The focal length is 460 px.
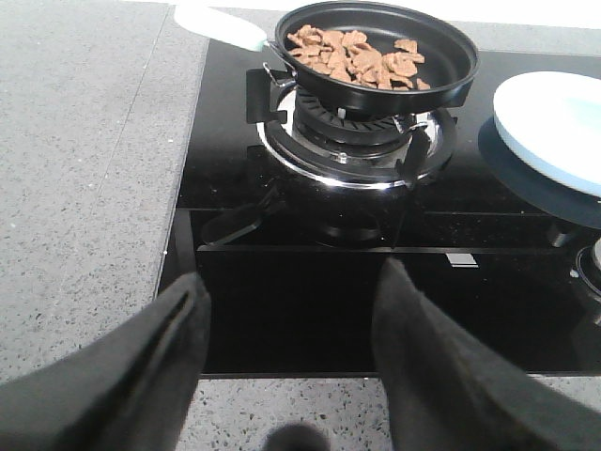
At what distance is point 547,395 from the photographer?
0.069 metres

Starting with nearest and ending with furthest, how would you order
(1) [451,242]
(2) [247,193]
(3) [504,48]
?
(1) [451,242], (2) [247,193], (3) [504,48]

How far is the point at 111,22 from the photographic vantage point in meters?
0.568

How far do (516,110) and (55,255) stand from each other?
1.369 ft

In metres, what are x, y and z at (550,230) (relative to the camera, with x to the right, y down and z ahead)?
(0.192, 0.020, 0.358)

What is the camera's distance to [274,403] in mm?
251

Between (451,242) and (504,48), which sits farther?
(504,48)

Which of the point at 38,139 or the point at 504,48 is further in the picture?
the point at 504,48

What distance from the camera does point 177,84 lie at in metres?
0.478

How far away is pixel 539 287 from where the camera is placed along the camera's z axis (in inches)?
12.51

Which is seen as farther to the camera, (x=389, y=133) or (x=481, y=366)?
(x=389, y=133)

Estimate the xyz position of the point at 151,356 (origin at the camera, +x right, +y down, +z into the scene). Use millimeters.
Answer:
(-26, 26, 81)

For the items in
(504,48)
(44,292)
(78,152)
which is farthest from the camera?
(504,48)

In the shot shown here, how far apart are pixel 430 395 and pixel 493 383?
18mm

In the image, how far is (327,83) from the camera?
0.329 meters

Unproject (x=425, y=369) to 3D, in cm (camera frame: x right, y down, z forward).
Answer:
(2.4, 3.2, 9.0)

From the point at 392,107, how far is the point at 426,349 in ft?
0.863

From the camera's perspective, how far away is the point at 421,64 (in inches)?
16.22

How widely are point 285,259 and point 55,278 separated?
0.487 feet

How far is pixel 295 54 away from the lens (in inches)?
15.12

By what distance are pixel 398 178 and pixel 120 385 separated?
0.324m

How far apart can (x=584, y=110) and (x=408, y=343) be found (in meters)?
0.475

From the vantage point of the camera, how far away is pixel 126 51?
51.9 cm
